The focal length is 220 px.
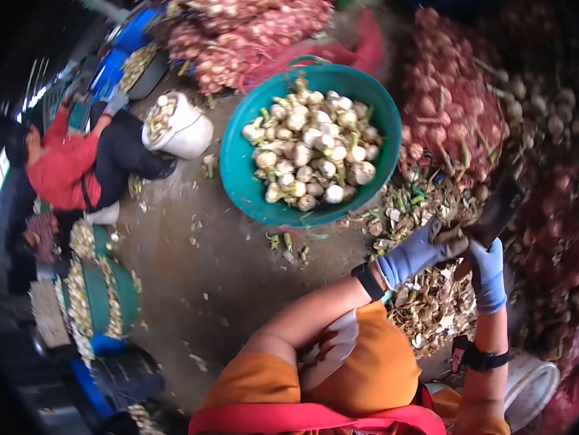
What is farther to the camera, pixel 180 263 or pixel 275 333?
pixel 180 263

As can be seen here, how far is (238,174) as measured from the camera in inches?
27.47

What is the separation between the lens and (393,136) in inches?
19.67

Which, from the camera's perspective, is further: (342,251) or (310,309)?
(342,251)

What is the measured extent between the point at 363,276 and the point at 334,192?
316mm

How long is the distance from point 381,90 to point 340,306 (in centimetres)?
55.3

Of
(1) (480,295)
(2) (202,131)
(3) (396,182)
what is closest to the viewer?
(1) (480,295)

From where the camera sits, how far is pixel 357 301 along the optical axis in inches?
12.20

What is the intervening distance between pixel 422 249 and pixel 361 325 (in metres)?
0.134

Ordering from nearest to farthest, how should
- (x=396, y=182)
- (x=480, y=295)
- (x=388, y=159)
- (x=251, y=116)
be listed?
(x=480, y=295), (x=388, y=159), (x=396, y=182), (x=251, y=116)

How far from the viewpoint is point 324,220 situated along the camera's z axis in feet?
1.679

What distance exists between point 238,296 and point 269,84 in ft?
2.533

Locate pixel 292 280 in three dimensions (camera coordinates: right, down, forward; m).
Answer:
(0.008, 0.212, 0.725)

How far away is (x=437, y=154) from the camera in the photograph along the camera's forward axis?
47.5 centimetres

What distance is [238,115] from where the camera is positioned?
69.4 cm

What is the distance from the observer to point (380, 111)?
54.4cm

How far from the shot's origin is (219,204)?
34.29 inches

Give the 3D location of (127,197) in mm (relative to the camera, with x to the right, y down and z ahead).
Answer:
(-1071, -135, 1178)

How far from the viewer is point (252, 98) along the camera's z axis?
67.9cm

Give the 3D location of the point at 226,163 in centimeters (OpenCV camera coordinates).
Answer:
(-20.6, -17.5, 69.1)

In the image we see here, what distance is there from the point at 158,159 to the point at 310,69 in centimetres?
79.6

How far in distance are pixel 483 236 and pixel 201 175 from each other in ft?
3.270
